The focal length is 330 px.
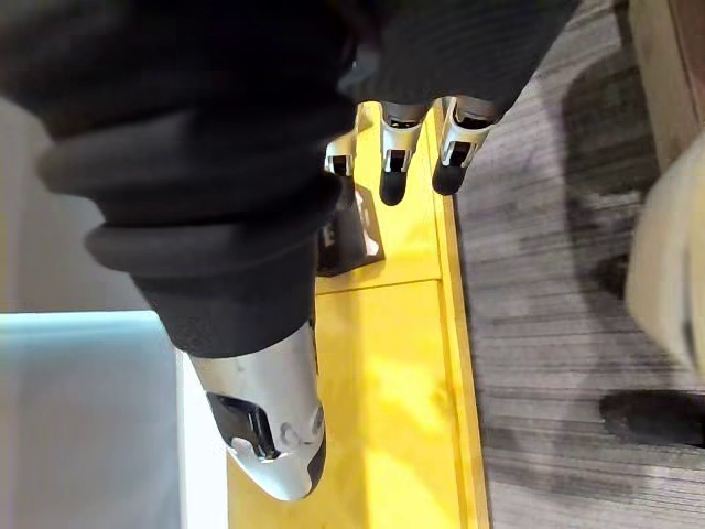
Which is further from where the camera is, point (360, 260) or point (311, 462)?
point (360, 260)

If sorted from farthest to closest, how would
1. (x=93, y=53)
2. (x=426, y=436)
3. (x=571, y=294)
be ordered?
(x=571, y=294)
(x=426, y=436)
(x=93, y=53)

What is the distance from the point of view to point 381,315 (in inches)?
19.89

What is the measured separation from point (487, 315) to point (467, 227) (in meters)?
0.174

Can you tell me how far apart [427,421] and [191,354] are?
0.461 meters

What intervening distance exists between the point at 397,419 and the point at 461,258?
335 mm

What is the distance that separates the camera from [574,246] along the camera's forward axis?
55.0 centimetres

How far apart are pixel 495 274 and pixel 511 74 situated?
59.8 cm

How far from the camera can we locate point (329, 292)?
56.0cm

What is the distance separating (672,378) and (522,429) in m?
0.225

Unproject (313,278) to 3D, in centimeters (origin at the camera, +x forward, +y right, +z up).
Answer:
(6.6, -0.6, 0.0)

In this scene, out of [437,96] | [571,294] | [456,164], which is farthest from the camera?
[571,294]

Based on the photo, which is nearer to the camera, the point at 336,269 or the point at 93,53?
the point at 93,53

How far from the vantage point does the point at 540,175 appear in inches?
23.10

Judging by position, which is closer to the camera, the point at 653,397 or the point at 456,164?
the point at 456,164

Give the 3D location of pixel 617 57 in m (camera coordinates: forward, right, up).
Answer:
(0.530, 0.440, 0.352)

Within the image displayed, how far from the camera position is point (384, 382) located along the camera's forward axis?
1.628ft

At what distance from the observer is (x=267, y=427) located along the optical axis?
2.64 inches

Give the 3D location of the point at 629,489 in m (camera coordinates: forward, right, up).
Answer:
(0.487, 0.425, -0.319)

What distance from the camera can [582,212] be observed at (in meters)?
0.548

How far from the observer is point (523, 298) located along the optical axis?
58.8cm

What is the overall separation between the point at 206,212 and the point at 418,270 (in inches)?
17.67

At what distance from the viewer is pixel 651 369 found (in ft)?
1.591
